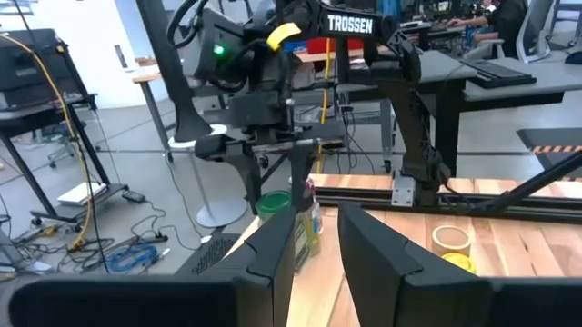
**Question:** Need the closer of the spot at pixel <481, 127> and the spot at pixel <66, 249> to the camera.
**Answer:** the spot at pixel <66, 249>

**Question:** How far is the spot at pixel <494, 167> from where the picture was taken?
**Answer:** about 7.2 feet

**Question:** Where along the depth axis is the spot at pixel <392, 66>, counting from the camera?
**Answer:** about 1.7 feet

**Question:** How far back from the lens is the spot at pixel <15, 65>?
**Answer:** about 7.4 feet

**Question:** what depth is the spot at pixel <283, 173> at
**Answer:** about 9.1 feet

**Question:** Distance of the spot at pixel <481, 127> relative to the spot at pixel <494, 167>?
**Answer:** about 2.7 feet

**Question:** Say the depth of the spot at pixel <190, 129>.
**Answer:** about 6.3 feet

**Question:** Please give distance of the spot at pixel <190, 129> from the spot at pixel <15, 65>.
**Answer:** about 5.3 feet

